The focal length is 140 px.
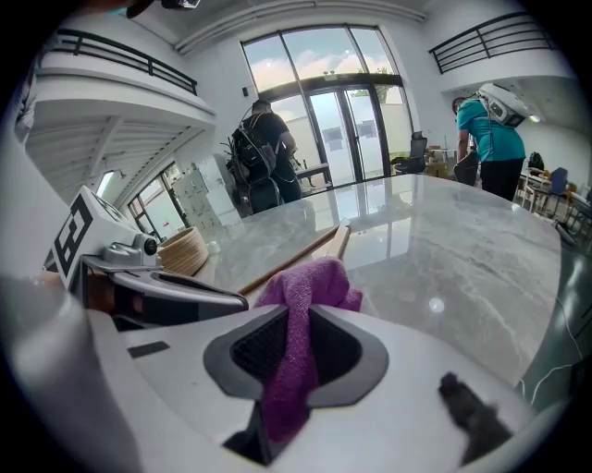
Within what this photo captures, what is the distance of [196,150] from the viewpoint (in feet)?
8.26

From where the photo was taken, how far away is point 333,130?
8.846ft

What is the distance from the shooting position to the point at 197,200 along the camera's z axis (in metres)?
2.68

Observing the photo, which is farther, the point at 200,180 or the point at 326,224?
the point at 200,180

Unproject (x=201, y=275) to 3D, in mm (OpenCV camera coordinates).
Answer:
(-232, 93, 285)

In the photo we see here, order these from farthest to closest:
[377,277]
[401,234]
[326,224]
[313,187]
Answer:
1. [313,187]
2. [326,224]
3. [401,234]
4. [377,277]

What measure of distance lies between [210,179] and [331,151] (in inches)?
108.11

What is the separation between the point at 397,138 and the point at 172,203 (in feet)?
21.09

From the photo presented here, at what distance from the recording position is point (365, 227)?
27.5 cm

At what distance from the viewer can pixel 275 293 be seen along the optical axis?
107 millimetres

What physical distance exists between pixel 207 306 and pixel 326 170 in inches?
93.25

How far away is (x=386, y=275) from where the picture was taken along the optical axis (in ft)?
0.54

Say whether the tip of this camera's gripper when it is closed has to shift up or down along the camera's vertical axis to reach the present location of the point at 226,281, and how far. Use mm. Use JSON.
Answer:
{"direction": "down", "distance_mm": 33}

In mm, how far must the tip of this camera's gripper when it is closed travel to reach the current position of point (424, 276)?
171

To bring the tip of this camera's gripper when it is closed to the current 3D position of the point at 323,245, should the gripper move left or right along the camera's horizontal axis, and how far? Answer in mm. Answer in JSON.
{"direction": "right", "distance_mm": 52}

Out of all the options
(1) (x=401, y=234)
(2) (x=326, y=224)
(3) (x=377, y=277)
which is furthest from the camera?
(2) (x=326, y=224)

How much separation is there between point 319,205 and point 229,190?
2722 millimetres

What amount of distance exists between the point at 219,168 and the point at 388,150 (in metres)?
3.88

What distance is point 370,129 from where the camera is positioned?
2.61m

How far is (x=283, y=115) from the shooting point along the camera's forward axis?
2.53 m

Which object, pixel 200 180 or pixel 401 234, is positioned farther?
pixel 200 180

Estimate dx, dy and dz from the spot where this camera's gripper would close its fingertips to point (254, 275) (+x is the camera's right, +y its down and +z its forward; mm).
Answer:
(-72, 16, 130)

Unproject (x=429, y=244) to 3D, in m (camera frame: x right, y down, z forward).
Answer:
(0.212, 0.013, 0.179)

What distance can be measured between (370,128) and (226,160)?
3.40 meters

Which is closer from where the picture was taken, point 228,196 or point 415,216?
point 415,216

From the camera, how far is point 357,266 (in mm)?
193

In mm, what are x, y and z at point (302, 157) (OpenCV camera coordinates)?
(84, -1833, 2979)
